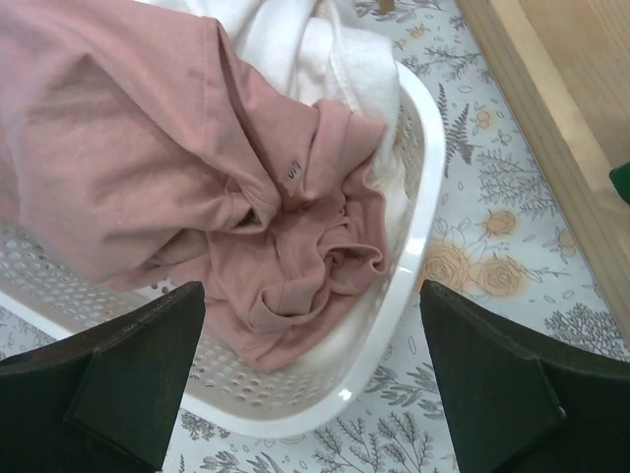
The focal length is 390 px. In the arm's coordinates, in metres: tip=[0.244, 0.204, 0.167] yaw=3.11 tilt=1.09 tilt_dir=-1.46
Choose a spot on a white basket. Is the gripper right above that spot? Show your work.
White basket: pixel (285, 403)
Going straight down, the gripper lands at: (367, 303)
Offset right in the picture ≈ -0.043 m
Offset up in the picture ≈ -0.061 m
Picture right, in the arm's axes = (cos(yaw), sin(yaw)) = (cos(3.11), sin(3.11)) = (-1.000, 0.032)
Picture up, in the arm's axes = (-sin(yaw), cos(yaw)) = (-0.032, -1.000)
Move = offset right * picture right + offset up * picture up = -0.043 * (-1.000, 0.032) + (-0.061) * (-0.032, -1.000) = (0.045, 0.060) m
New position = tip + move = (0.244, 0.204) + (0.045, 0.060) = (0.289, 0.264) m
Length of the move = sqrt(0.045^2 + 0.060^2) = 0.075 m
Lined up (within 0.02 m)? 0.075 >= 0.02, so no
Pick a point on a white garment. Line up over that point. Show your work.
White garment: pixel (309, 46)
Going straight down, the gripper lands at: (367, 303)
Offset right in the picture ≈ -0.018 m
Offset up in the picture ≈ 0.152 m
Picture right, in the arm's axes = (cos(yaw), sin(yaw)) = (cos(3.11), sin(3.11)) = (-1.000, 0.032)
Picture up, in the arm's axes = (-sin(yaw), cos(yaw)) = (-0.032, -1.000)
Move = offset right * picture right + offset up * picture up = -0.018 * (-1.000, 0.032) + 0.152 * (-0.032, -1.000) = (0.013, -0.153) m
New position = tip + move = (0.244, 0.204) + (0.013, -0.153) = (0.257, 0.051) m
Length of the move = sqrt(0.013^2 + (-0.153)^2) = 0.154 m
Already lined up (within 0.02 m)? 0.154 >= 0.02, so no
